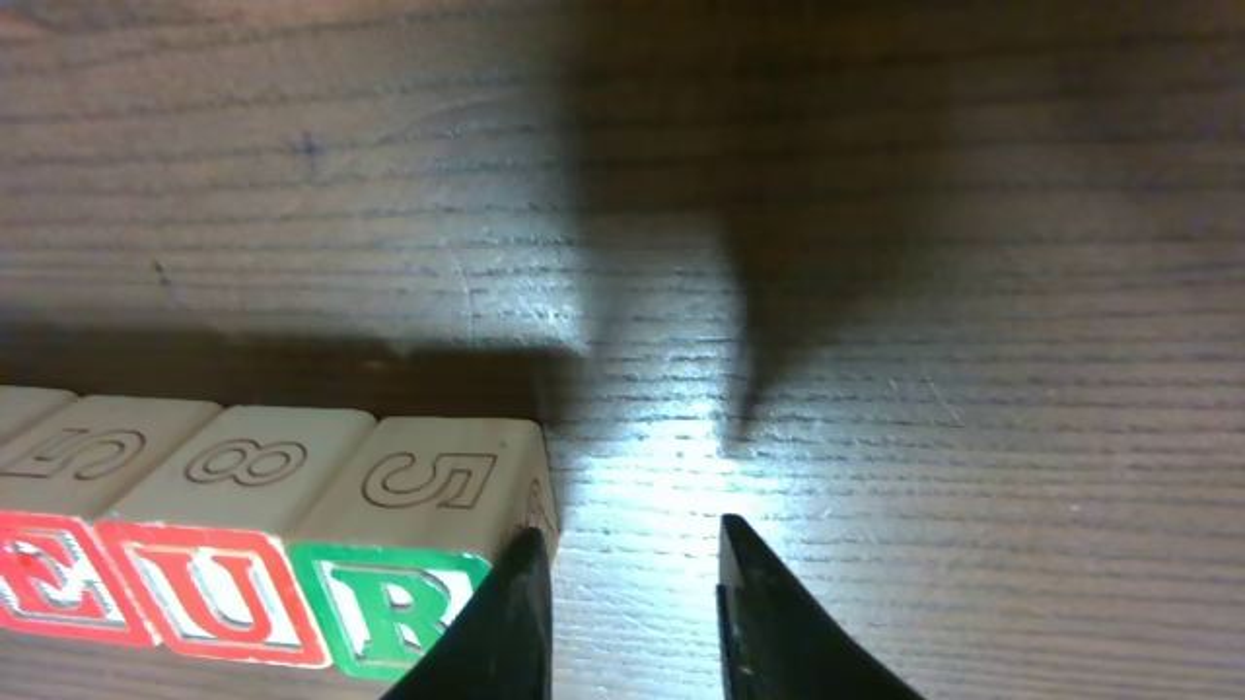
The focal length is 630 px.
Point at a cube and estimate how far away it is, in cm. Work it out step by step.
Pixel: (430, 502)
Edge pixels: (313, 612), (538, 429)
Apparent size = sqrt((538 - 313)**2 + (612 - 429)**2) = 290 px
Actual size ~ 4.3 cm
Depth = focal length * actual size / apparent size = 630 * 4.3 / 290 = 9.3 cm
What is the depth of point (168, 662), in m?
0.16
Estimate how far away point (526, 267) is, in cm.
9.5
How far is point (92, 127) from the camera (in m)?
0.09
